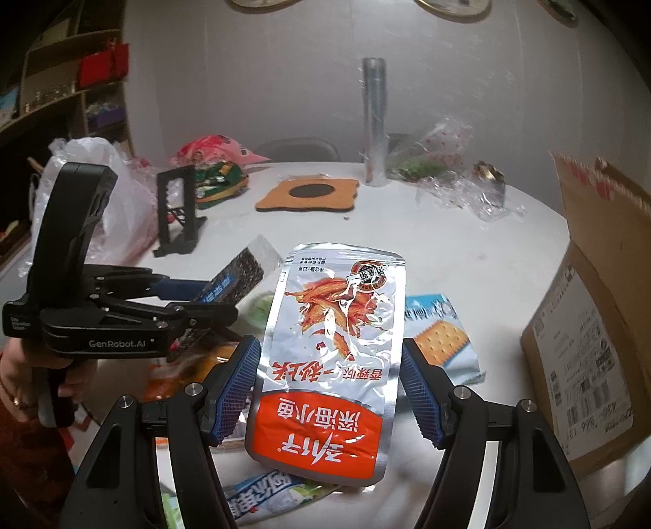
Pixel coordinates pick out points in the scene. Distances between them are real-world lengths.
line length the spot at (433, 348) to the spot at (440, 169):
18.8in
line length the spot at (516, 210) to the spot at (442, 90):
29.7in
line length the spot at (341, 173) to the spot at (388, 294):
23.1in
nearer to lens (the spot at (388, 294) / the spot at (440, 169)):
the spot at (388, 294)
distance from camera to the spot at (209, 218):
17.7in
